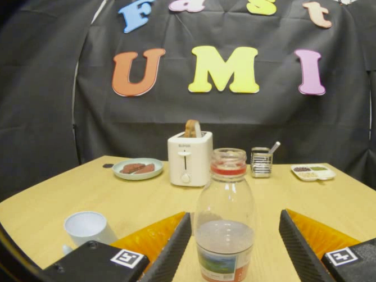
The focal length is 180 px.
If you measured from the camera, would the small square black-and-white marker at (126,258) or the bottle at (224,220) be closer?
the small square black-and-white marker
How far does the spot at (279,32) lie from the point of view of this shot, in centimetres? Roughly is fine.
74 cm
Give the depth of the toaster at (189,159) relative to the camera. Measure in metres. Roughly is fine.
0.51 m
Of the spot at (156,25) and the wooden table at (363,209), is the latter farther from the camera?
no
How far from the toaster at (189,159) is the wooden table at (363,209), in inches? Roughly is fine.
20 in
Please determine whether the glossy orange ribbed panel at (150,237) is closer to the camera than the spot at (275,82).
yes
